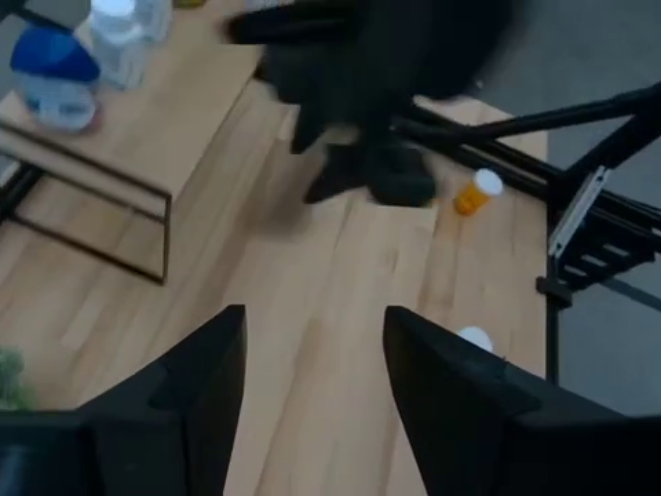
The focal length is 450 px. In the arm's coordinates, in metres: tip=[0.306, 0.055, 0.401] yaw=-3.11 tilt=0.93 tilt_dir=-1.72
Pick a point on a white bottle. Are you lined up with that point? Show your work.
White bottle: at (120, 47)
Spot straight below the gripper: (199, 481)
Gap right in the image ≈ -0.126 m
Gap up in the image ≈ 0.352 m
Image right, in the arm's axes = (cos(yaw), sin(yaw)) = (cos(-3.11), sin(-3.11)) = (-1.000, -0.032)
Image up, in the arm's axes = (-sin(yaw), cos(yaw)) = (0.032, -1.000)
Move = gap right × image right + gap up × image up = -0.126 × (-1.000, -0.032) + 0.352 × (0.032, -1.000) = (0.137, -0.348) m
New position = tip + move = (0.306, 0.055) + (0.137, -0.348) = (0.443, -0.293) m
Distance to move = √(0.137² + (-0.348)²) = 0.374 m
Lined up (within 0.02 m)? 0.374 ≥ 0.02, so no
